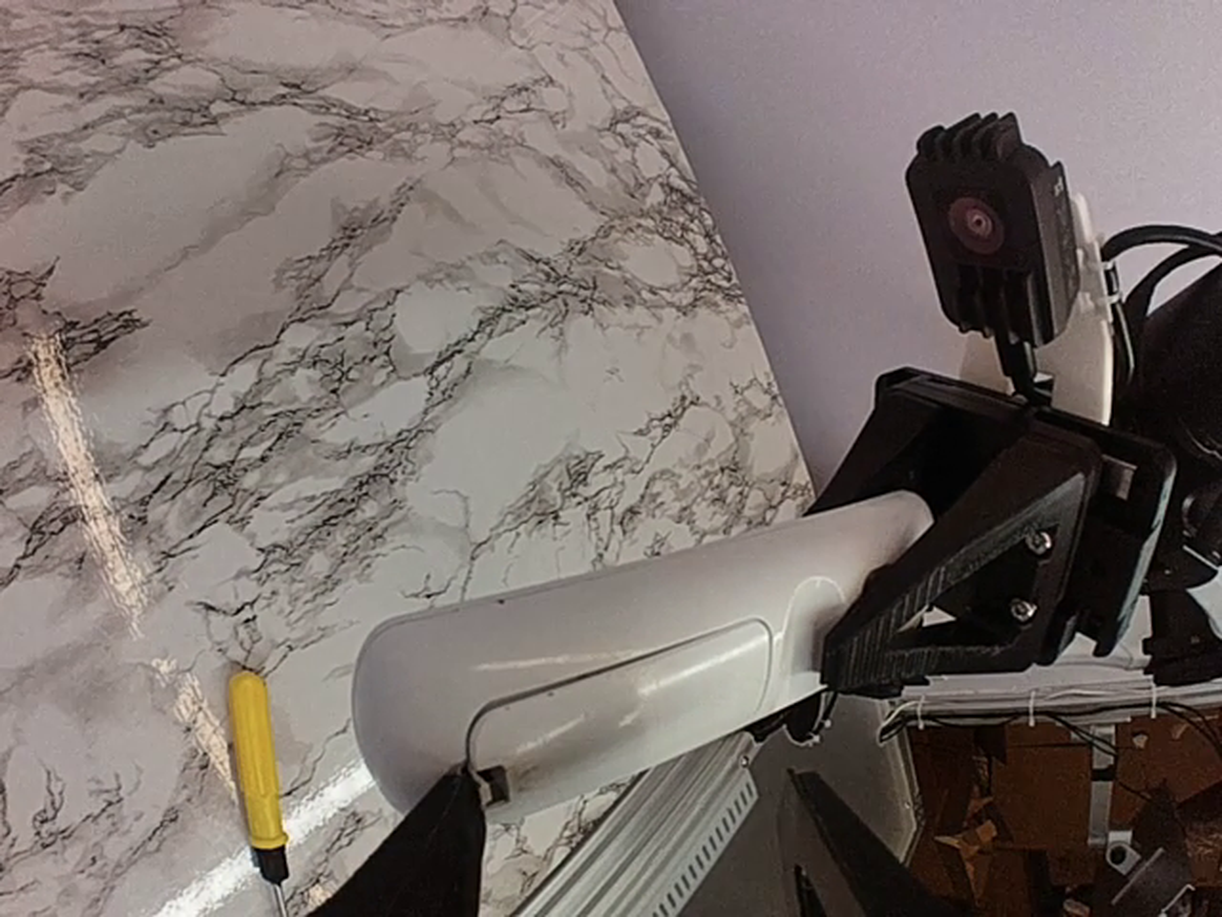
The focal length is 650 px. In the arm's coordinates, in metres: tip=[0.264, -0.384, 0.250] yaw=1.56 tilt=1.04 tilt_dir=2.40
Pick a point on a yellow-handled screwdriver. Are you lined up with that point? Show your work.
Yellow-handled screwdriver: at (249, 688)
Going straight down, the gripper lands at: (571, 795)
Error right in the picture ≈ 0.002 m
Error up in the picture ≈ 0.003 m
Picture right, in the arm's axes = (cos(yaw), sin(yaw)) = (cos(1.56), sin(1.56)) = (0.011, 1.000)
Picture up, in the arm's axes = (-sin(yaw), cos(yaw)) = (-1.000, 0.011)
Move = error right * picture right + error up * picture up = 0.002 * (0.011, 1.000) + 0.003 * (-1.000, 0.011) = (-0.003, 0.002) m
New position = tip + move = (0.264, -0.384) + (-0.003, 0.002) = (0.261, -0.382) m
Length of the move = sqrt((-0.003)^2 + 0.002^2) = 0.004 m
Lined up (within 0.02 m)? 0.004 < 0.02, so yes
